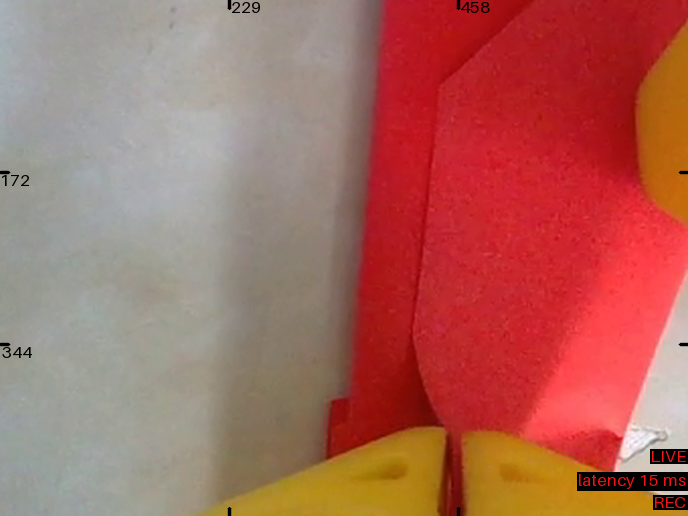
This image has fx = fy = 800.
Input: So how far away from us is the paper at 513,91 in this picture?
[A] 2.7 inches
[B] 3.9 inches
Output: B
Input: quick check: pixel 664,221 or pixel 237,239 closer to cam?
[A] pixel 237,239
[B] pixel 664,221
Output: A
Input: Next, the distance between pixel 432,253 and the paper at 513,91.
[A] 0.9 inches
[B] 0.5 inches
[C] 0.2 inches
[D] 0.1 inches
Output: A
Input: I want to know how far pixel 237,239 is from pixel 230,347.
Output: 0.4 inches
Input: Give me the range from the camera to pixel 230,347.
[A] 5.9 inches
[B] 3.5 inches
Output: B
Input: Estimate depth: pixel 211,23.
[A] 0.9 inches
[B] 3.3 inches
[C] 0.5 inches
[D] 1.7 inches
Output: B
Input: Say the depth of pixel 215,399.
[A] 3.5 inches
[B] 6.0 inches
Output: A
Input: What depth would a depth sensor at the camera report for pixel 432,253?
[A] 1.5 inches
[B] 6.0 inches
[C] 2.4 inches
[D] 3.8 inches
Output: D
